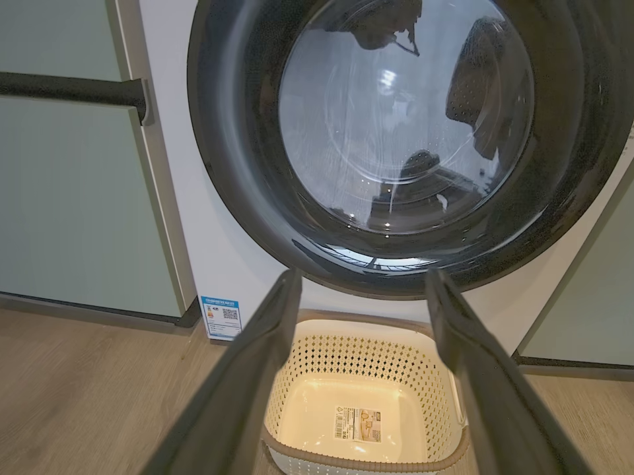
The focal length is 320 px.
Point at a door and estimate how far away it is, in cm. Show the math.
Position in the image: (405, 132)
Edges: (199, 149), (621, 149)
Size in the image = 621 − 199 = 422 px
True size ≈ 47.4 cm
Depth = focal length × true size ÷ size in the image = 320 × 47.4 ÷ 422 = 35.9 cm
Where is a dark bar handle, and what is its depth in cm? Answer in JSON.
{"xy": [42, 90], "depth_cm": 37.7}
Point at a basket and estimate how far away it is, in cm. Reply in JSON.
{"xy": [353, 356], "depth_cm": 60.6}
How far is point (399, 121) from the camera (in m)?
0.39
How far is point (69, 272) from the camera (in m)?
0.56
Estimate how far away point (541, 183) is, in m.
0.39
